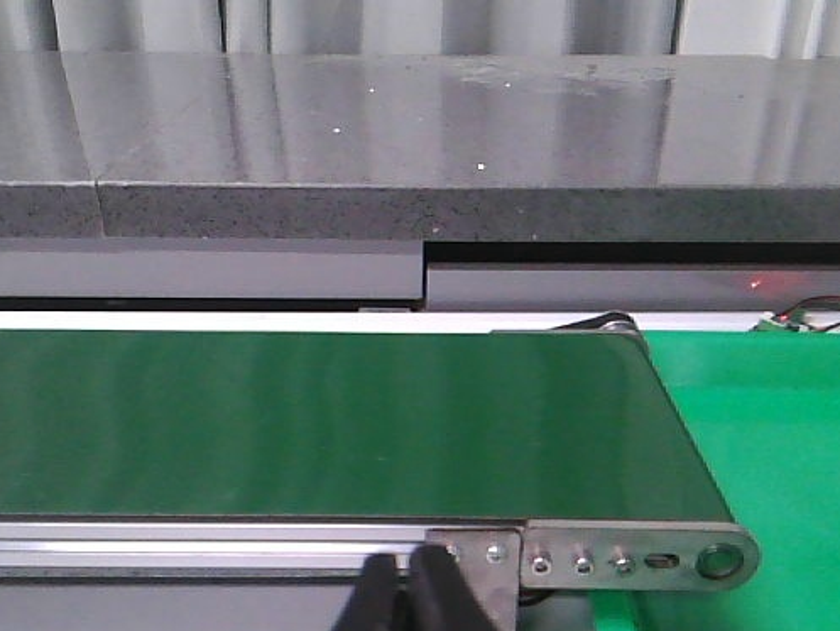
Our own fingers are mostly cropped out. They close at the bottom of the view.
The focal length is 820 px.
What lateral offset do the fingertips have to make up to be aligned with the green tray at column 829, row 560? Measure in cm.
Answer:
right 18.7 cm
